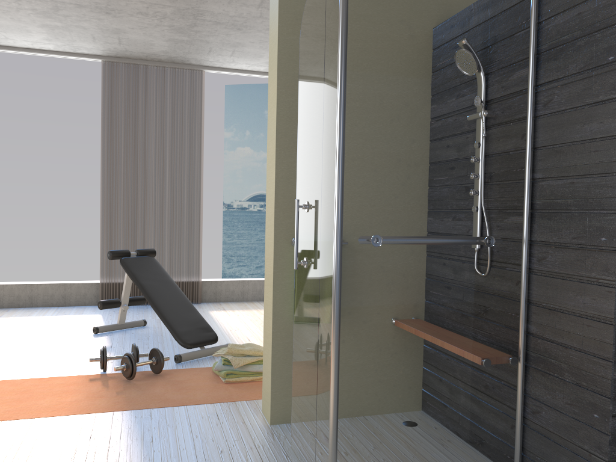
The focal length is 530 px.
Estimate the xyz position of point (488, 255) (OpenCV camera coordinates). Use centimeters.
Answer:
(72, 10, 213)

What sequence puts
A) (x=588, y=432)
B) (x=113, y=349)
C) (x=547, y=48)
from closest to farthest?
1. (x=588, y=432)
2. (x=547, y=48)
3. (x=113, y=349)

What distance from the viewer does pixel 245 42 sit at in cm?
525

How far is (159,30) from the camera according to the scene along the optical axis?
195 inches

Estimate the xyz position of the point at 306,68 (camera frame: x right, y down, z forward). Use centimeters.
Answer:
(-1, -70, 231)

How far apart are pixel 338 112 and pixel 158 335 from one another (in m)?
3.37

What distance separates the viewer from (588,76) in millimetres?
1911

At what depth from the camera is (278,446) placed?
99.3 inches

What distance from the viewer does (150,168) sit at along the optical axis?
6.06m

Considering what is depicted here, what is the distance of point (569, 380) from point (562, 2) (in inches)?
56.3

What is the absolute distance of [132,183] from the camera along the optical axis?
237 inches

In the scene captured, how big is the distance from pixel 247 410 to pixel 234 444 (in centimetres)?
43

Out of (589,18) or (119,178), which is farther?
(119,178)

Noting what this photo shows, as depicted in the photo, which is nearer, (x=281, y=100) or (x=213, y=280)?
(x=281, y=100)

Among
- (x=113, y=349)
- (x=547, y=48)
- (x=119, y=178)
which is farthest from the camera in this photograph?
(x=119, y=178)

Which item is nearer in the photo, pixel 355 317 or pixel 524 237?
pixel 355 317

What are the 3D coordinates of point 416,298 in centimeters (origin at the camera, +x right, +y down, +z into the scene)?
(41, 26, 204)

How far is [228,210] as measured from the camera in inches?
1464

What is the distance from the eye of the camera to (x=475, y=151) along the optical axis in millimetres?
2089

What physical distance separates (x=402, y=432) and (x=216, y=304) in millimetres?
4461

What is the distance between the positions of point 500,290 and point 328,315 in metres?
0.72

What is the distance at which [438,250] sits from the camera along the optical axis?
206 centimetres

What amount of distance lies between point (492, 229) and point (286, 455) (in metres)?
1.36
